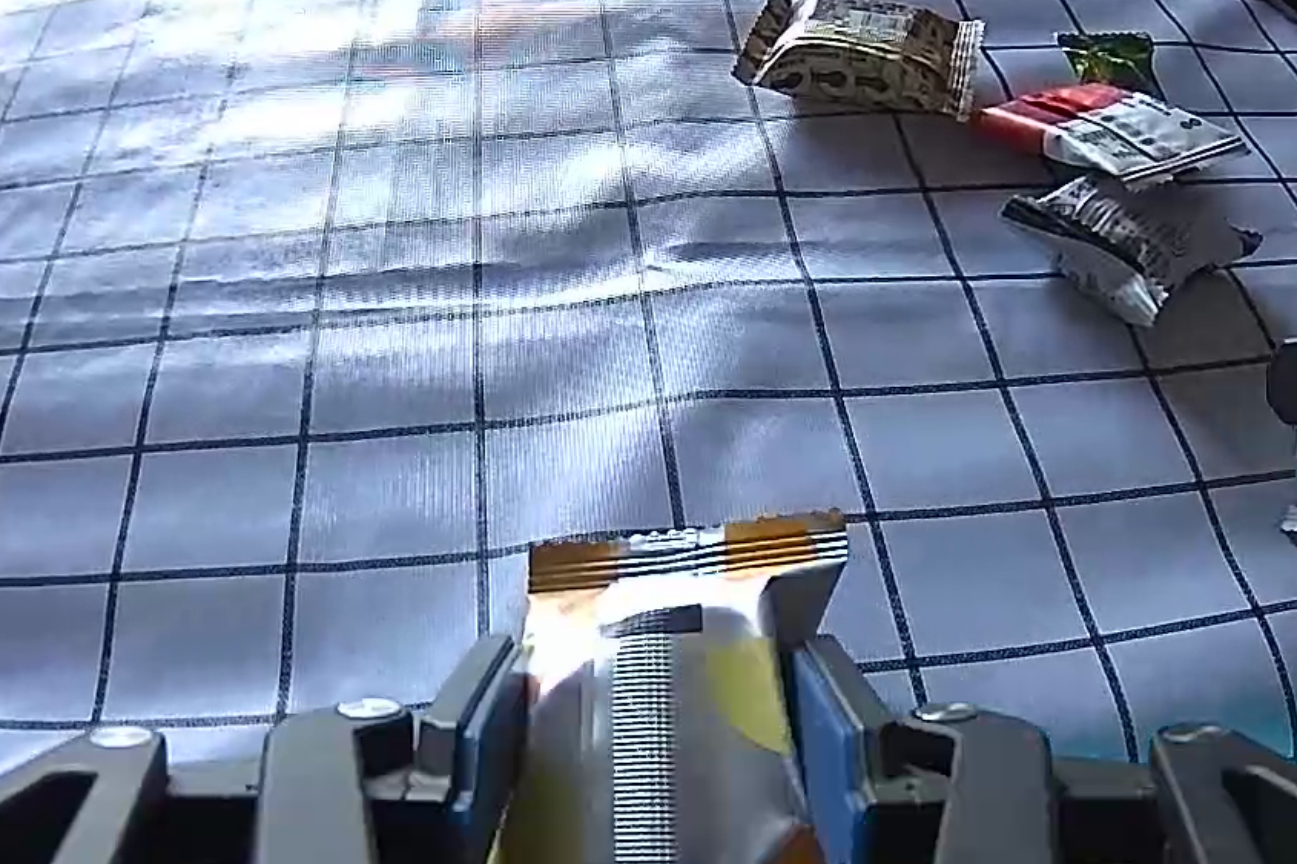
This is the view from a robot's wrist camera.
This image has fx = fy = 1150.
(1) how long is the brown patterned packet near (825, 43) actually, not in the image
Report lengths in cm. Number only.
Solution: 7.0
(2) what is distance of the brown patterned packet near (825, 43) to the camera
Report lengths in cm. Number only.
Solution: 32.3
